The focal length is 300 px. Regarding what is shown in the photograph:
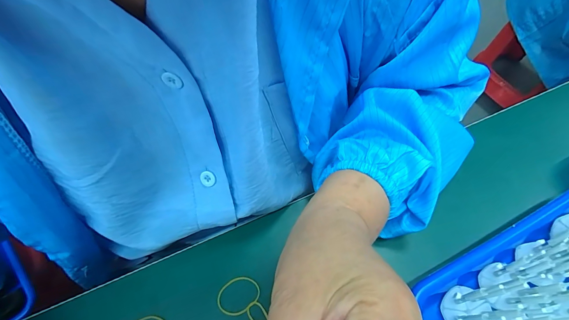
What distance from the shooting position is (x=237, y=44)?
16.7cm

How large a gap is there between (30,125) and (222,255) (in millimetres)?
168

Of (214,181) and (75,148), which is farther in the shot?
(214,181)

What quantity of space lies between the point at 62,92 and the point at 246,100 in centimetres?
10.3

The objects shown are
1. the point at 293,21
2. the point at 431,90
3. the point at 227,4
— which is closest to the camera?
the point at 227,4

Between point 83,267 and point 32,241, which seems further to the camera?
point 83,267

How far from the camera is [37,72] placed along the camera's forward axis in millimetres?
173

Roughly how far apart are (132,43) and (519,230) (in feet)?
1.115

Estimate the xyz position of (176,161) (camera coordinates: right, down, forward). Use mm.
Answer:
(-80, 2, 235)

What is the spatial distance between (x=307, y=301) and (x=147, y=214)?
16.2 centimetres

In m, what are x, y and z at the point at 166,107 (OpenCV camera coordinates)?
(-0.079, -0.035, 0.215)

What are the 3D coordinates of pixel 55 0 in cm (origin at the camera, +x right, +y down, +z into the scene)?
(-11.0, -7.7, 16.0)

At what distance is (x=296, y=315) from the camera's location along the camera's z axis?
0.435ft

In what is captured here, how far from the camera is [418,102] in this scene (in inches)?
9.02

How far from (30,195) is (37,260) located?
0.437 metres

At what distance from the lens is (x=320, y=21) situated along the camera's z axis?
183mm

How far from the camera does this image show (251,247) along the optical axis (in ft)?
0.928

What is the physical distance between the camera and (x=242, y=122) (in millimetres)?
198

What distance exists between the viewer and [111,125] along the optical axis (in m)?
0.209

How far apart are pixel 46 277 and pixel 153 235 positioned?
1.360 feet

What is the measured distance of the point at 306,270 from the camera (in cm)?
14.4

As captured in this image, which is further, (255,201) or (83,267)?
(83,267)

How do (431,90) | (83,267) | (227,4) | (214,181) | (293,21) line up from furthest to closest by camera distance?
(83,267) → (431,90) → (214,181) → (293,21) → (227,4)
